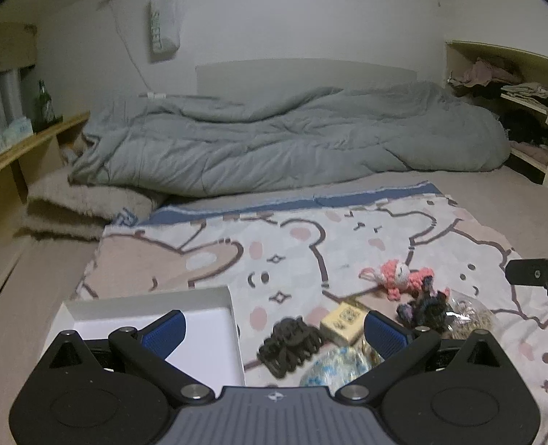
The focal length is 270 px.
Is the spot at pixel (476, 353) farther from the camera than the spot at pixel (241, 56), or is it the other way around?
The spot at pixel (241, 56).
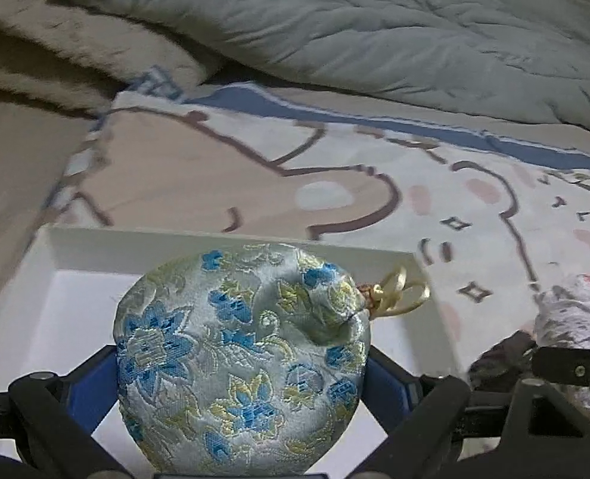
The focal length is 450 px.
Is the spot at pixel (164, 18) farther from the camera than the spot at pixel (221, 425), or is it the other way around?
The spot at pixel (164, 18).
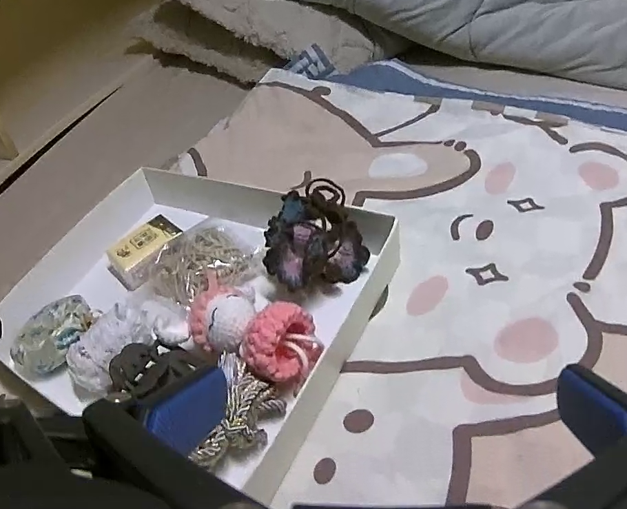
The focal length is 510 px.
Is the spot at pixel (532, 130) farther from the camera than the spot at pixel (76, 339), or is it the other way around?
The spot at pixel (532, 130).
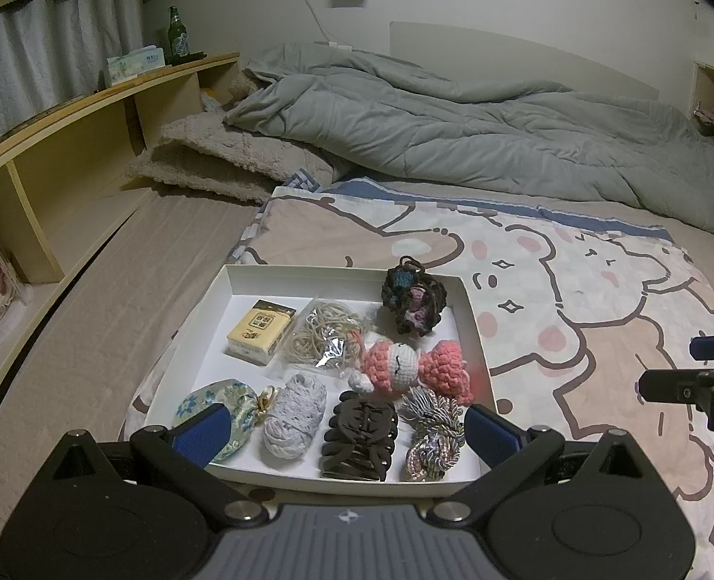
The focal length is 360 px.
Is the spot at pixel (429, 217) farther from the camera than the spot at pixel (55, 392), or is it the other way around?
The spot at pixel (429, 217).
